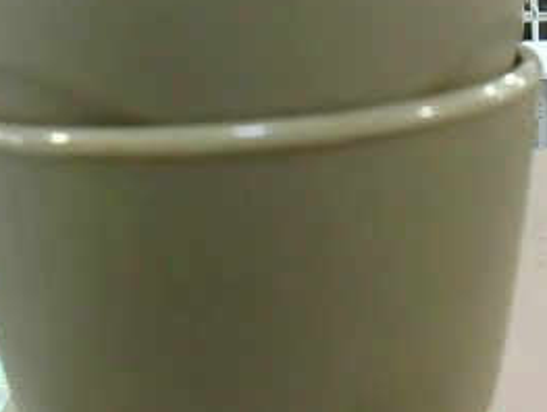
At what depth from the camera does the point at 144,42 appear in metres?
0.06

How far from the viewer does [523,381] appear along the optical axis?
464 mm

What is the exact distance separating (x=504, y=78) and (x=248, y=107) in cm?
2.7

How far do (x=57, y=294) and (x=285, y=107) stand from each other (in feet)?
0.10

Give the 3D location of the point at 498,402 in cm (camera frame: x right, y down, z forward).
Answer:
(14.3, 12.4, 44.7)

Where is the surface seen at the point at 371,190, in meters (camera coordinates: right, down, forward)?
(0.009, -0.001, 0.065)

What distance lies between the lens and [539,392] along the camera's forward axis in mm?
451

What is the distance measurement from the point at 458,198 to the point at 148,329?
3.2 centimetres

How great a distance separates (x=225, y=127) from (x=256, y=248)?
0.036 ft

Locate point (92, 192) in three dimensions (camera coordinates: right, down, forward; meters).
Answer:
(-0.016, -0.001, 0.064)

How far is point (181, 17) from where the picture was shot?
0.194 ft

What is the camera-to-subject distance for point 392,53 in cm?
6.3

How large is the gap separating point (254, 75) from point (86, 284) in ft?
0.08

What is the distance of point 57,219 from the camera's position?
6.6 cm

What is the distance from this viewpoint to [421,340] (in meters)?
0.07

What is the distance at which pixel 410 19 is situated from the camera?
6.3 centimetres

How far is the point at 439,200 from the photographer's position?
0.07m

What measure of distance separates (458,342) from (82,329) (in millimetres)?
40
